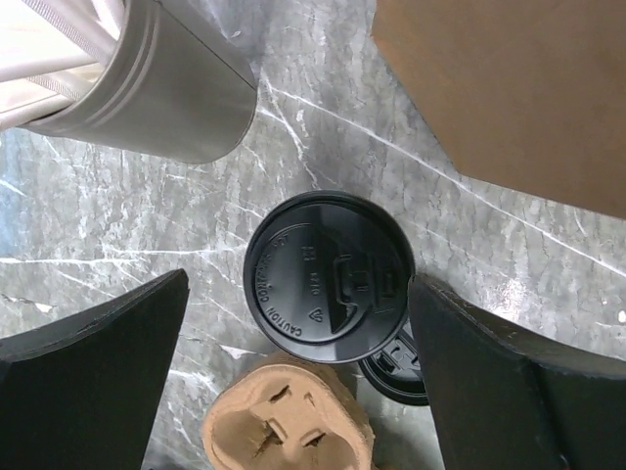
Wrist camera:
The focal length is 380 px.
depth to pixel x=162, y=368 = 128 millimetres
Euclidean distance the takeout coffee seen at x=328, y=279 to pixel x=276, y=199 = 139 millimetres
dist pixel x=328, y=352 to pixel x=185, y=132 = 162 millimetres
